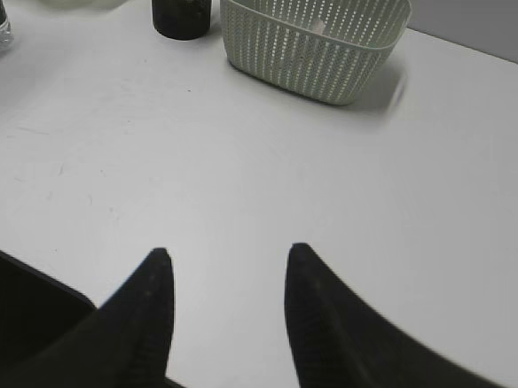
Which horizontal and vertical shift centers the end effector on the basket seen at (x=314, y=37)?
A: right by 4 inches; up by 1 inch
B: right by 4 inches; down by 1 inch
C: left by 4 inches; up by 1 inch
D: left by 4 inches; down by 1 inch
A

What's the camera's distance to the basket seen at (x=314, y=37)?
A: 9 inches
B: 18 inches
B

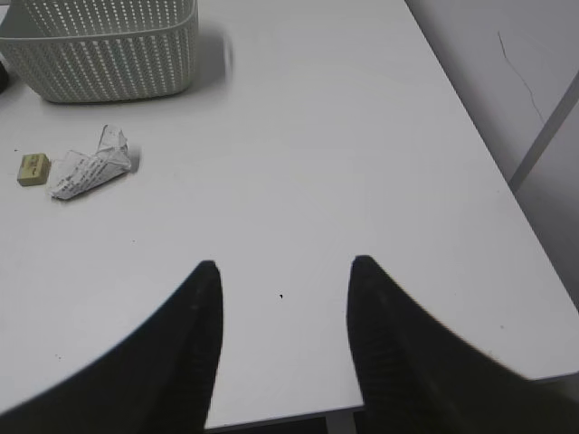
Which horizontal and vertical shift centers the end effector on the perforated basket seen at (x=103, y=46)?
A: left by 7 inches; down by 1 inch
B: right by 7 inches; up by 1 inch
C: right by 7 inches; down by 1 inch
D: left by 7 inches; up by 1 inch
D

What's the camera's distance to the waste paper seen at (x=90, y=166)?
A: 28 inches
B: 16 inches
B

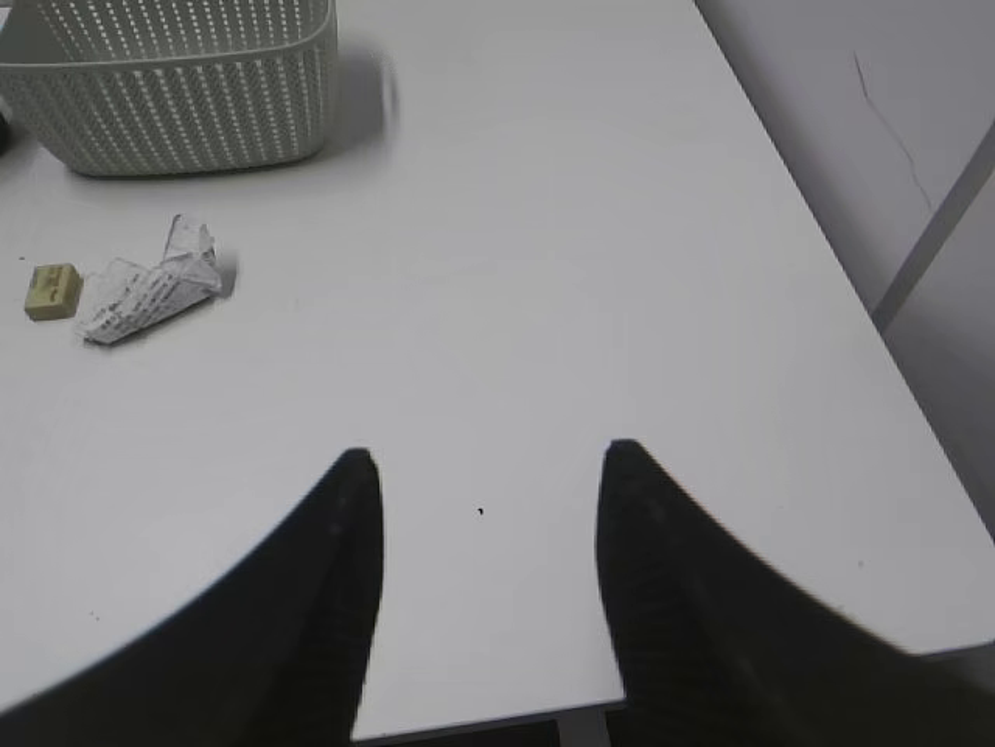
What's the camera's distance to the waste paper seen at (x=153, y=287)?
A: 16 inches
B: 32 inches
A

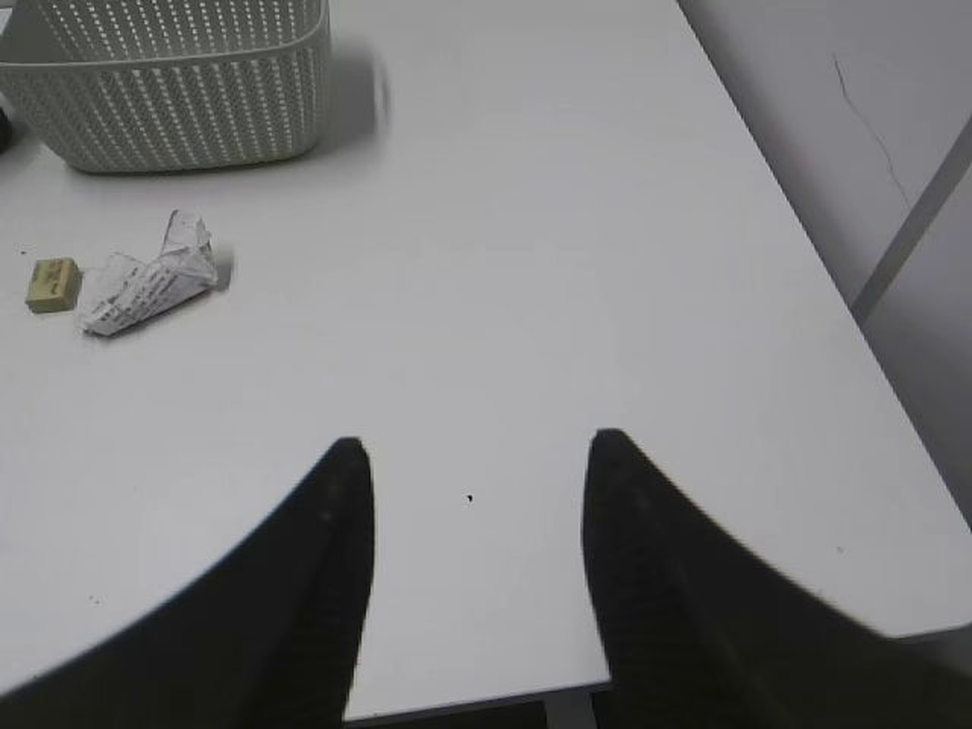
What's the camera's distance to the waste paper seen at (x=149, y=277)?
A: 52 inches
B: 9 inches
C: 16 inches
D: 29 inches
C

